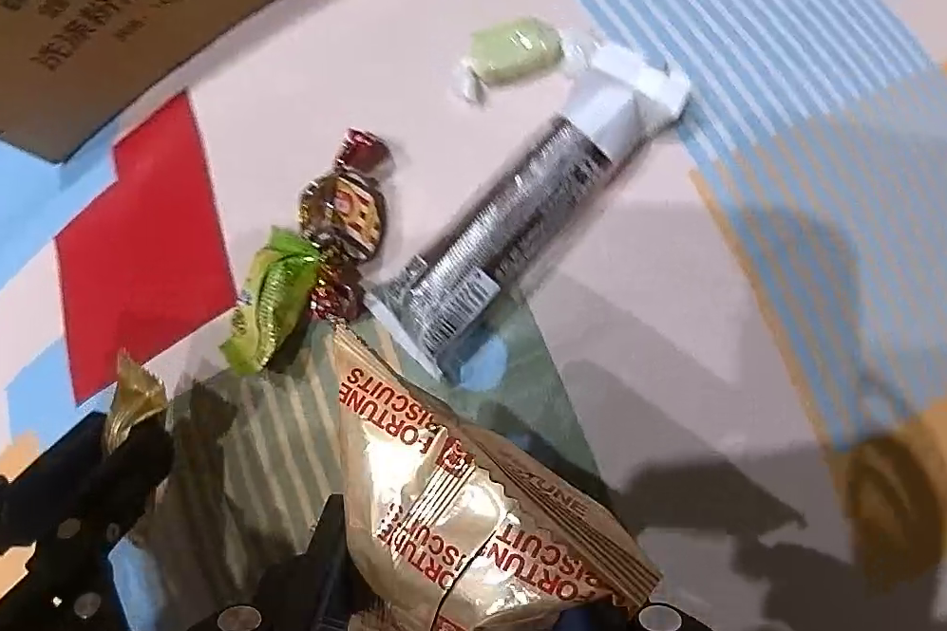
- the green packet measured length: 44 mm
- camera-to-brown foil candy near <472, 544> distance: 84 mm
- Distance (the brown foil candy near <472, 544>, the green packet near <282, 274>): 103 mm
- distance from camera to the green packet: 159 mm
